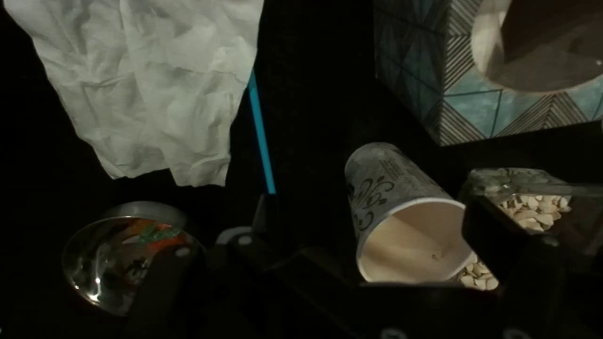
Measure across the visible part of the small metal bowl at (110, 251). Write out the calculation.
True span ≈ 10.9 cm
Opposite edges: (77, 292), (178, 209)
Apparent span = √((178 - 77)² + (292 - 209)²) = 131 px
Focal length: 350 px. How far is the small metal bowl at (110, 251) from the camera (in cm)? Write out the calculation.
Distance = focal length × true span / apparent span = 350 × 10.9 / 131 = 29.1 cm
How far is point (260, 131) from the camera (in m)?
0.31
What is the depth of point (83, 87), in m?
0.27
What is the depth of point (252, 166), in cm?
32.5
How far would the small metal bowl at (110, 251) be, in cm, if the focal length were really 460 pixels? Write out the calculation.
Distance = focal length × true span / apparent span = 460 × 10.9 / 131 = 38.3 cm
